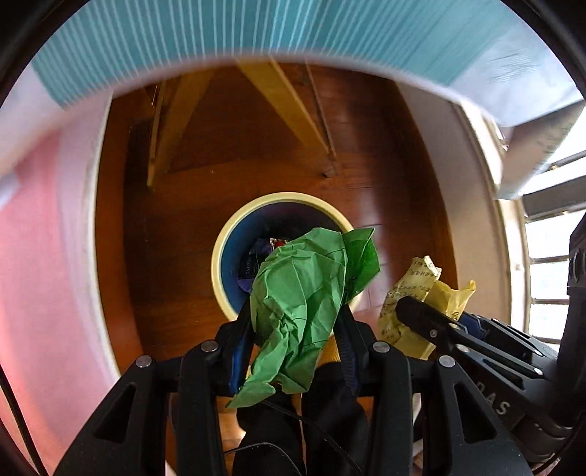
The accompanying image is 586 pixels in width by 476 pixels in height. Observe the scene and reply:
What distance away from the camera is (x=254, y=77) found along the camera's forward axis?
21.5 centimetres

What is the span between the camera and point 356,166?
644 millimetres

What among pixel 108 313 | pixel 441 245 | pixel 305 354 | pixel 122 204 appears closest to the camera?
pixel 305 354

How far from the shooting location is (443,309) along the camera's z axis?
0.407 feet

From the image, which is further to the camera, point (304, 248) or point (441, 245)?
point (441, 245)

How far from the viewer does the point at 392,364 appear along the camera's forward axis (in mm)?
62

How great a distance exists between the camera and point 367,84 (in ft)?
2.32

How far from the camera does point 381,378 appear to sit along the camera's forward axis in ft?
0.19

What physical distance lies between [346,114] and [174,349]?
0.90 meters

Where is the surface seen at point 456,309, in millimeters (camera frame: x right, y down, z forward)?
(111, 42, 119)

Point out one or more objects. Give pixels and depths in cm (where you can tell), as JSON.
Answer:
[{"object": "teal striped cloth", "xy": [256, 33]}, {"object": "round bin", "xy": [223, 252], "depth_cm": 33.3}, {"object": "crumpled green paper", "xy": [303, 304], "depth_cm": 8.6}, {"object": "yellow paper", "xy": [407, 289], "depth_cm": 13.8}]

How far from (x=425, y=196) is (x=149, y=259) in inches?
34.57

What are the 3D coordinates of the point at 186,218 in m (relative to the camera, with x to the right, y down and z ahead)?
(-0.275, -0.076, 0.540)

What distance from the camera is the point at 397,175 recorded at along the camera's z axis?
0.67 metres

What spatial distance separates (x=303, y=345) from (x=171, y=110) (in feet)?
1.14

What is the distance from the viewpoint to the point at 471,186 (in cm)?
45.2

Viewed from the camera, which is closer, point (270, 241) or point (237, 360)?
point (237, 360)

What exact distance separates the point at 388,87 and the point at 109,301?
107.8cm
